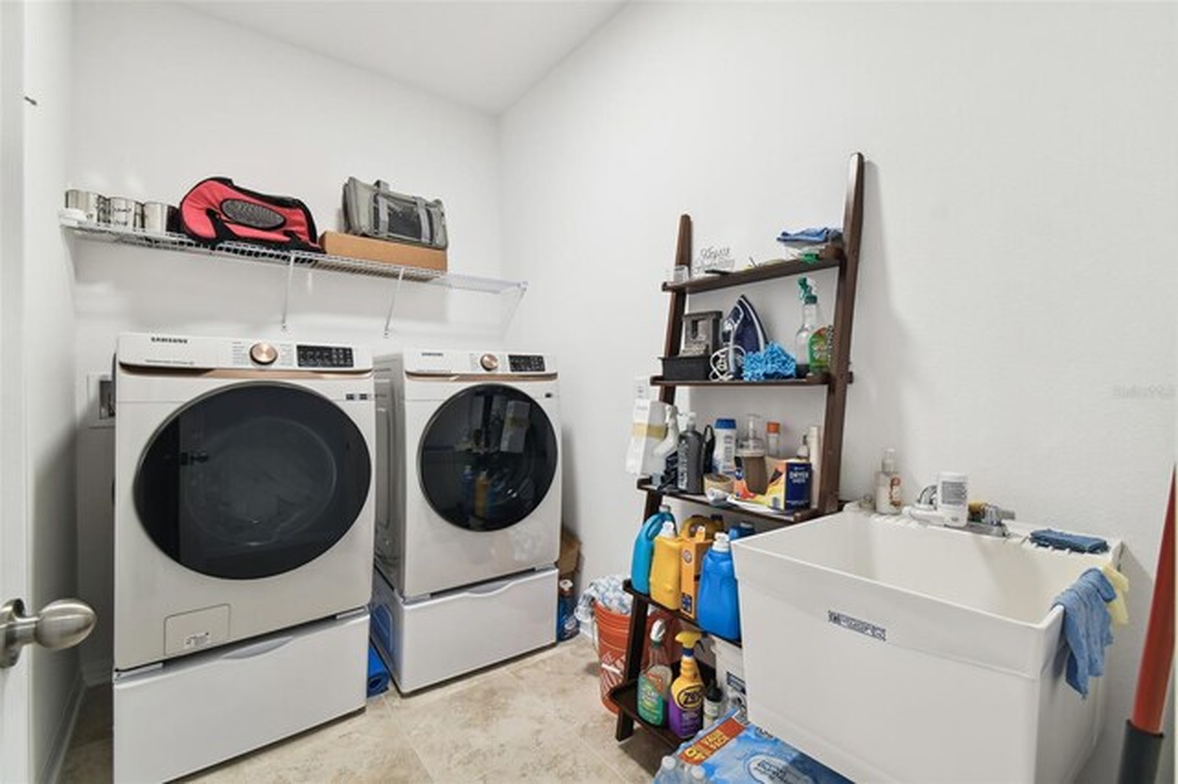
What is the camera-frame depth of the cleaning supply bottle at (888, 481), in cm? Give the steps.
Edges: (889, 449), (888, 514)
Physical span across the view ≈ 16.8 cm
Apparent span = sqrt((889 - 888)^2 + (514 - 449)^2) = 65 px
Focal length ≈ 520 px
Distance = focal length * physical span / apparent span = 520 * 16.8 / 65 = 134.4 cm
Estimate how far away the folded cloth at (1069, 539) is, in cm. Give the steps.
Edges: (1029, 534), (1109, 549)
Physical span across the view ≈ 15.8 cm
Apparent span = sqrt((1109 - 1029)^2 + (549 - 534)^2) = 81 px
Distance = focal length * physical span / apparent span = 520 * 15.8 / 81 = 101.4 cm
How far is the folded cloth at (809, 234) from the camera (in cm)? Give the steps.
Edges: (776, 238), (842, 234)
Physical span across the view ≈ 18.1 cm
Apparent span = sqrt((842 - 776)^2 + (238 - 234)^2) = 66 px
Distance = focal length * physical span / apparent span = 520 * 18.1 / 66 = 142.6 cm
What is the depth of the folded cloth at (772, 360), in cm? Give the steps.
Edges: (742, 362), (796, 362)
Physical span across the view ≈ 15.6 cm
Apparent span = 796 - 742 = 54 px
Distance = focal length * physical span / apparent span = 520 * 15.6 / 54 = 150.2 cm
